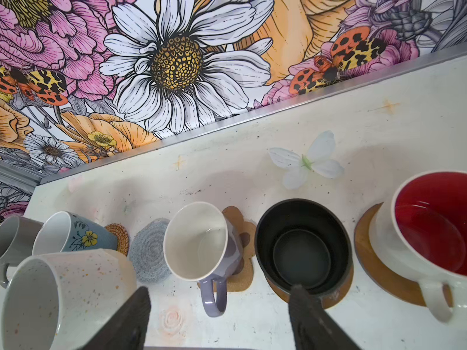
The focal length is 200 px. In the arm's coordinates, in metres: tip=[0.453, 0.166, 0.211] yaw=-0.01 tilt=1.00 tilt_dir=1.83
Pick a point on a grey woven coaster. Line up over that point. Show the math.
Grey woven coaster: pixel (146, 257)
Spot straight below the gripper: (275, 294)
Error right in the image ≈ -0.221 m
Error up in the image ≈ 0.058 m
Image right, in the arm's axes = (cos(yaw), sin(yaw)) = (cos(-0.01), sin(-0.01)) = (1.000, -0.010)
Image up, in the arm's axes = (-sin(yaw), cos(yaw)) = (0.010, 1.000)
Move = error right × image right + error up × image up = -0.221 × (1.000, -0.010) + 0.058 × (0.010, 1.000) = (-0.220, 0.060) m
New position = tip + move = (0.453, 0.166) + (-0.220, 0.060) = (0.233, 0.226) m
Distance to move = √((-0.220)² + 0.060²) = 0.228 m
Already lined up (within 0.02 m)? 0.228 ≥ 0.02, so no
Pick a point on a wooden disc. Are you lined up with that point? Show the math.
Wooden disc: pixel (398, 286)
Spot straight below the gripper: (275, 294)
Error right in the image ≈ 0.135 m
Error up in the image ≈ 0.007 m
Image right, in the arm's axes = (cos(yaw), sin(yaw)) = (cos(-0.01), sin(-0.01)) = (1.000, -0.010)
Image up, in the arm's axes = (-sin(yaw), cos(yaw)) = (0.010, 1.000)
Move = error right × image right + error up × image up = 0.135 × (1.000, -0.010) + 0.007 × (0.010, 1.000) = (0.135, 0.006) m
New position = tip + move = (0.453, 0.166) + (0.135, 0.006) = (0.588, 0.172) m
Distance to move = √(0.135² + 0.006²) = 0.135 m
Lined up (within 0.02 m)? 0.135 ≥ 0.02, so no
